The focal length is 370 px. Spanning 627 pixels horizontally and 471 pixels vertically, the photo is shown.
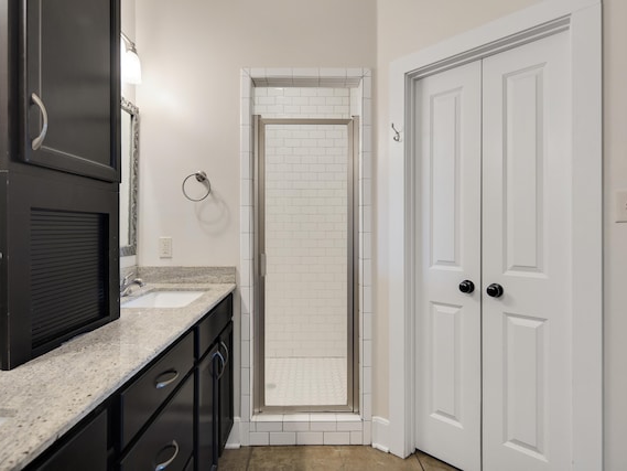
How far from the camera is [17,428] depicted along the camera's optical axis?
1.94ft

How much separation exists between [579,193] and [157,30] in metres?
2.26

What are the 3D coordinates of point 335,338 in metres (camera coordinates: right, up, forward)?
(0.19, -0.87, 3.14)

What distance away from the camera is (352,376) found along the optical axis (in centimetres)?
225

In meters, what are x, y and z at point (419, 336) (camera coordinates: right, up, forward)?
(0.56, -0.54, 1.97)

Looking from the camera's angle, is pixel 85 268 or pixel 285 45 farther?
pixel 285 45

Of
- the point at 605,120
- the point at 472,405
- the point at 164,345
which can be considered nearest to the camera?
the point at 164,345

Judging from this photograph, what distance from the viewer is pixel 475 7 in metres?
1.71

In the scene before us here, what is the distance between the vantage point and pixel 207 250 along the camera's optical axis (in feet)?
6.97

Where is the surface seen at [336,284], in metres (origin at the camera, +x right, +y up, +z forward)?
(0.20, -0.42, 3.19)

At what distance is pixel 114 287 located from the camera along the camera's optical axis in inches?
50.0

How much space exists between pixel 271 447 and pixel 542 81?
224 centimetres

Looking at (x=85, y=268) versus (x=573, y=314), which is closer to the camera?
(x=85, y=268)

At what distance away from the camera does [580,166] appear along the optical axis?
4.58 feet

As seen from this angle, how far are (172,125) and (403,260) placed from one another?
1.49 m

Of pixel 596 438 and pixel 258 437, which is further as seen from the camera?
pixel 258 437

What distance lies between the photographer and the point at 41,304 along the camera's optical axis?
943 millimetres

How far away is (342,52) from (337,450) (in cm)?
221

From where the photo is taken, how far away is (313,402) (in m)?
2.35

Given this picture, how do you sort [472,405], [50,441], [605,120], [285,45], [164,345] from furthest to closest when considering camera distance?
[285,45], [472,405], [605,120], [164,345], [50,441]

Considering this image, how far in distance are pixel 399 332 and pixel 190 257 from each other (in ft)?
4.03

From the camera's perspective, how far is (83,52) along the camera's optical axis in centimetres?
108

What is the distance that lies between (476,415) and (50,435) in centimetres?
177
